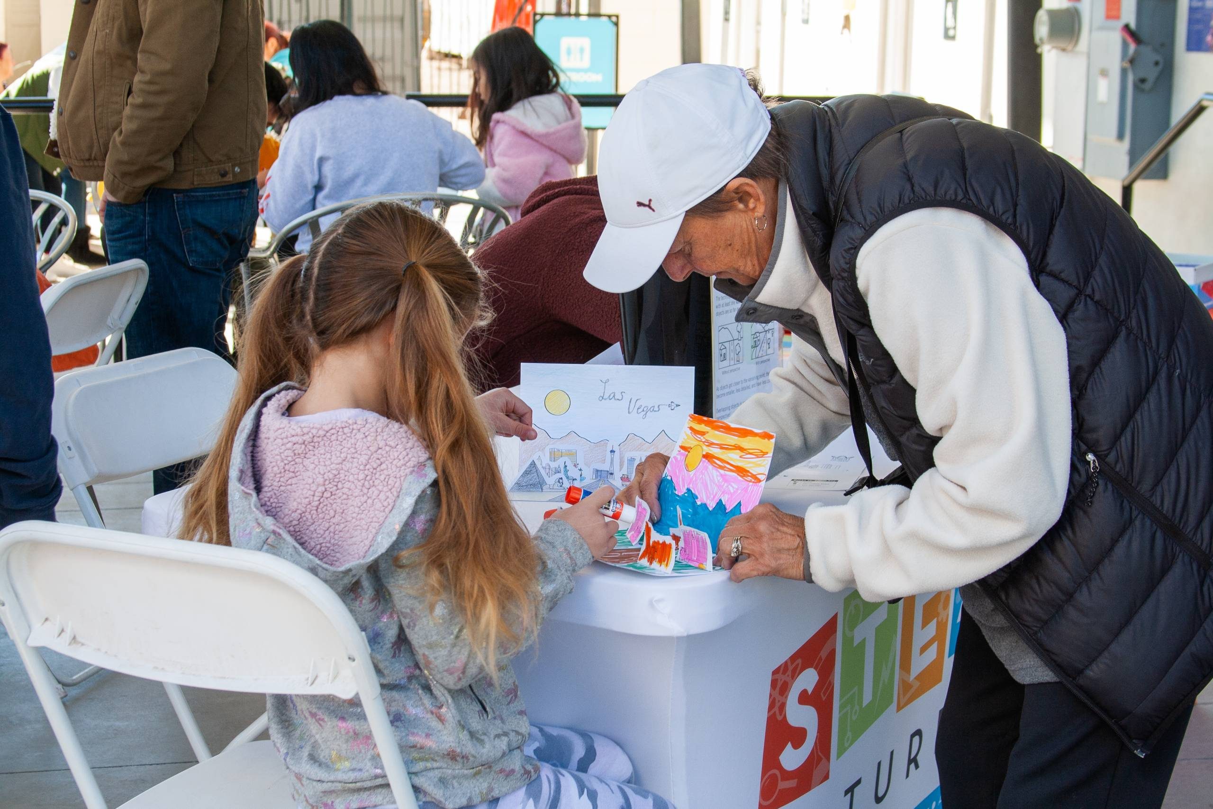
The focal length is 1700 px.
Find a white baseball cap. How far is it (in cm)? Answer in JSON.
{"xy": [668, 164], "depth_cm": 185.4}
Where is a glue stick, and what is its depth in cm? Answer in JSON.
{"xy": [607, 510], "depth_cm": 196.0}
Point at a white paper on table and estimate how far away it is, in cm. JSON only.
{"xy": [598, 421], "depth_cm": 223.2}
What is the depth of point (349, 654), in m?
1.671
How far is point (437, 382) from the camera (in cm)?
186.3
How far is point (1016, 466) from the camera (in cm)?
170.0
